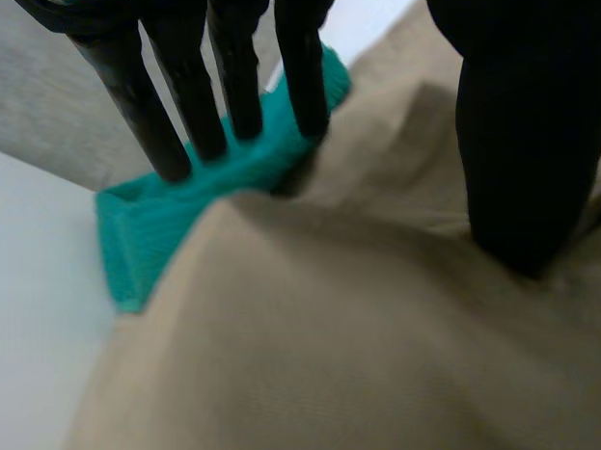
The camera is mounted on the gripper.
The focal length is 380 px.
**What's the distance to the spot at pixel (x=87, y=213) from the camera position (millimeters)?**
The spot at pixel (x=87, y=213) has a depth from the camera of 436 millimeters.

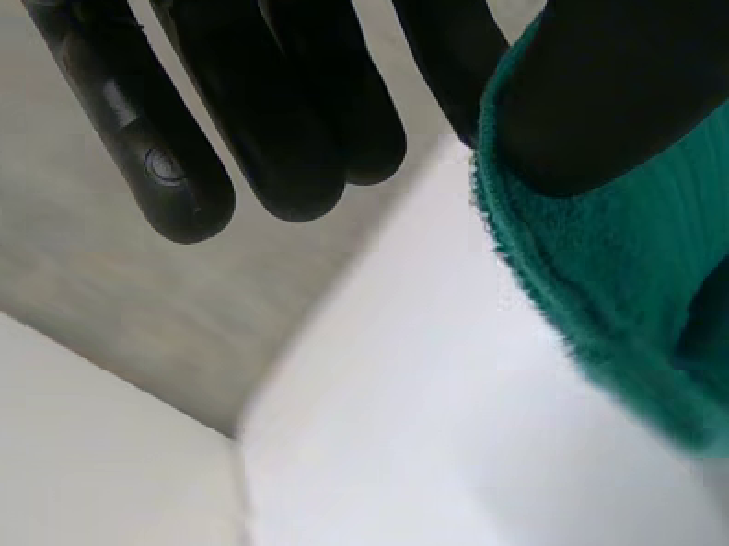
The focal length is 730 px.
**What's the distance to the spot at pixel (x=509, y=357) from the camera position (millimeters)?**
The spot at pixel (x=509, y=357) has a depth from the camera of 500 millimeters.

